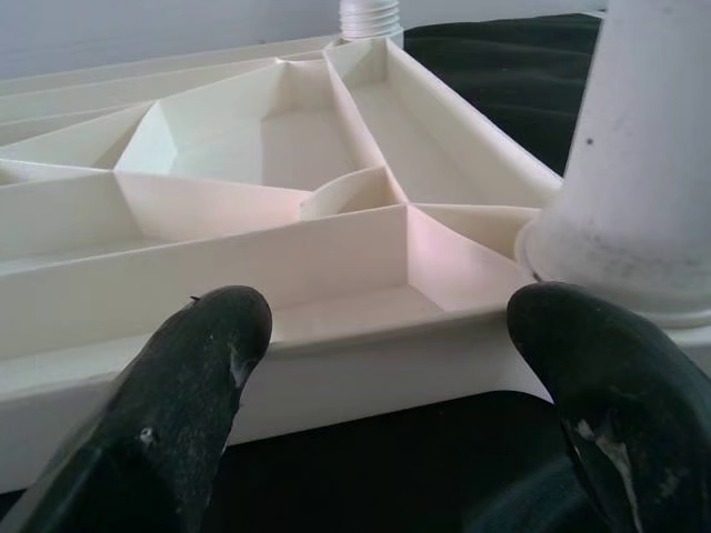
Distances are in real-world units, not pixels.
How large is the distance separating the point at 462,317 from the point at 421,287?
44mm

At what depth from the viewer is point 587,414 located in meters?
0.07

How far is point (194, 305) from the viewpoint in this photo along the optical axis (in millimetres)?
82

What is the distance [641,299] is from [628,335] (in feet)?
0.09

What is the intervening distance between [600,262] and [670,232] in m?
0.01

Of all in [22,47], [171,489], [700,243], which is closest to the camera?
[171,489]

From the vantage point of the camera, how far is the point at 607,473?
6.6 centimetres

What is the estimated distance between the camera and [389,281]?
0.14m

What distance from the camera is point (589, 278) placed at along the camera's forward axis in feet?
0.32

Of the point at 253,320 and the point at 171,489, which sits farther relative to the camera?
the point at 253,320

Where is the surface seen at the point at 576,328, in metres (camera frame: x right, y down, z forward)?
(0.038, 0.011, 0.078)

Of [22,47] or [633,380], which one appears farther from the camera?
[22,47]

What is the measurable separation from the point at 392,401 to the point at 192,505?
0.06 meters

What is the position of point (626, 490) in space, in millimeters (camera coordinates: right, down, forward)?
(38, 32, 62)

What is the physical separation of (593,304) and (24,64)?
507 millimetres

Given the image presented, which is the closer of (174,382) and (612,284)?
(174,382)

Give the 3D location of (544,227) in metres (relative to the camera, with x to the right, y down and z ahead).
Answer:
(0.045, -0.009, 0.108)

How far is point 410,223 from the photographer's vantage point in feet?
0.46

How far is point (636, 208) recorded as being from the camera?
0.09 m

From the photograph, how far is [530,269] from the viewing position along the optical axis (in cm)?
11.1

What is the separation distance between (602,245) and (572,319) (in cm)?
2.3

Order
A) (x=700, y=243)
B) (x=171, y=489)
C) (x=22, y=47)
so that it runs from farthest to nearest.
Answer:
(x=22, y=47) > (x=700, y=243) > (x=171, y=489)

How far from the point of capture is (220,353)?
7.4 cm
